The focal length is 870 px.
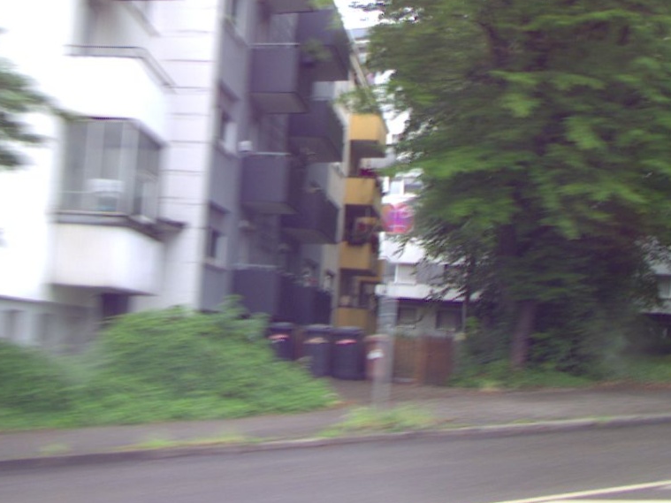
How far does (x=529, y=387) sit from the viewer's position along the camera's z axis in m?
16.9

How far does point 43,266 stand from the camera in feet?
46.4

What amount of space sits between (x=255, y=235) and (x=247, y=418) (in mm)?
14247

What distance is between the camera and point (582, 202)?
1564 cm

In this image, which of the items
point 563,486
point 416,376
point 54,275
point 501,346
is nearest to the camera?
point 563,486

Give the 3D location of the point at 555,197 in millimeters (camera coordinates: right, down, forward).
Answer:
(3724, -876, 15878)

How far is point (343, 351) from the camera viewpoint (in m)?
17.6

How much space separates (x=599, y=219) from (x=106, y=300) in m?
9.83

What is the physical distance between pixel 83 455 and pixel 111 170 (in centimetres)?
935

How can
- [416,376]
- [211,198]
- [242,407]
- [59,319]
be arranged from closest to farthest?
[242,407], [59,319], [416,376], [211,198]

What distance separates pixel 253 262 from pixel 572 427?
1106 cm

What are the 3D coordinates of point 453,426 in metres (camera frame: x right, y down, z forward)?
(1.58, 2.31, 12.21)

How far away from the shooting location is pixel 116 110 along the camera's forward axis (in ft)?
46.8

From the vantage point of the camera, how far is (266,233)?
2669 cm

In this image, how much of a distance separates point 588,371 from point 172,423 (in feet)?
37.6

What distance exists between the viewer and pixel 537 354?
64.2 feet

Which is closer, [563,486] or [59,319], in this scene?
[563,486]

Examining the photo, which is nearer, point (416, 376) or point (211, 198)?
point (416, 376)

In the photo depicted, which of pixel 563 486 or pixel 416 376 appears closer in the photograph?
pixel 563 486

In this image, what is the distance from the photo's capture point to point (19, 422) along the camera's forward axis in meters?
10.3

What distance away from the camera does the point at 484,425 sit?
1253cm

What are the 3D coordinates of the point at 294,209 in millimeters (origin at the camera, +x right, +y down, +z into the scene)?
(-1323, -1227, 27020)

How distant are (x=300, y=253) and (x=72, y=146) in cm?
1650
